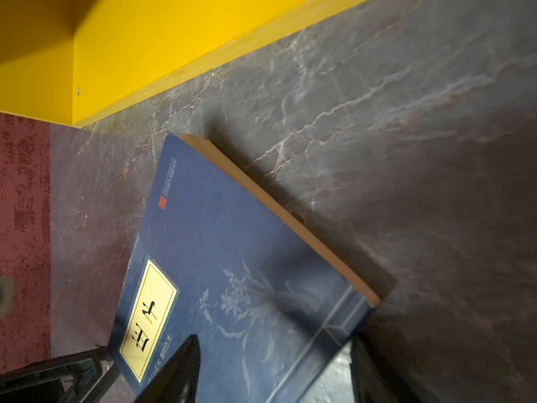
- In your own frame, how far and which ways do you need to move to touch the cover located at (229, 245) in cm? Round it. Leave out the unit. Count right and up and forward as positive.
= -2, 2, 4
